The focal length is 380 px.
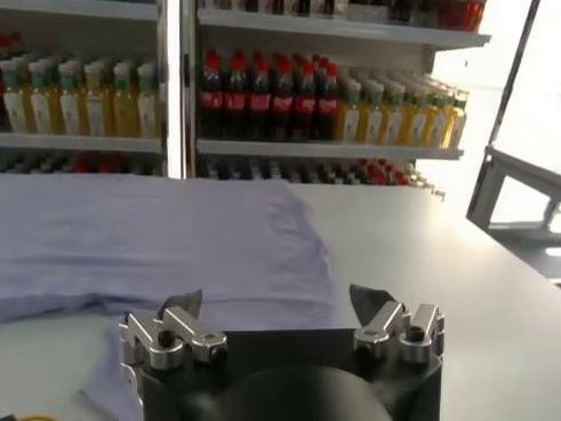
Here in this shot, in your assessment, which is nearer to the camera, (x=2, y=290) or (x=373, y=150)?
(x=2, y=290)

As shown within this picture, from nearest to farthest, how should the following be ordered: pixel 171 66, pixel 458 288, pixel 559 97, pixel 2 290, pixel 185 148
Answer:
pixel 2 290 < pixel 458 288 < pixel 171 66 < pixel 185 148 < pixel 559 97

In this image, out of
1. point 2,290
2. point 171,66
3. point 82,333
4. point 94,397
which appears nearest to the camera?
point 94,397

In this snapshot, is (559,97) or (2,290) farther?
(559,97)

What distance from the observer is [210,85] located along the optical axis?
1096mm

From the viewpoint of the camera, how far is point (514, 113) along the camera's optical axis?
1.994 metres

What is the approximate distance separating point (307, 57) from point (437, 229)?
1044 mm

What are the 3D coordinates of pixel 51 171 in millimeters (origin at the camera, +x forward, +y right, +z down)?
(1215, -751, -129)

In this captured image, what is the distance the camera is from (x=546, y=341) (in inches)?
14.30

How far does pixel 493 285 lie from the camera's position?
44.3 centimetres

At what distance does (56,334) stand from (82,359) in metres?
0.041

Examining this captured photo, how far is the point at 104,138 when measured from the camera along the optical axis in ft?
3.540

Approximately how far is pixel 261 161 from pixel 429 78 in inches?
26.65

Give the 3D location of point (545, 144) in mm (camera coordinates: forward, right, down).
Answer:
(2098, 1444, -358)

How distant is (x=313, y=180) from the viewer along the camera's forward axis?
1.348 meters

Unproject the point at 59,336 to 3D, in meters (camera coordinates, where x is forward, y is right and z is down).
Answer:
(0.309, -0.185, 0.106)

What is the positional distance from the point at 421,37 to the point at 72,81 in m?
1.024

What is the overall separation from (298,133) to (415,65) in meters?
0.672

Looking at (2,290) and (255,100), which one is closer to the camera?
(2,290)

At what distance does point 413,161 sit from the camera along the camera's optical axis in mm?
1563

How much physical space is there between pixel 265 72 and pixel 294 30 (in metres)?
0.139

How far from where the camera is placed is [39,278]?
14.62 inches

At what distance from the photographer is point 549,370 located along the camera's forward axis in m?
0.331
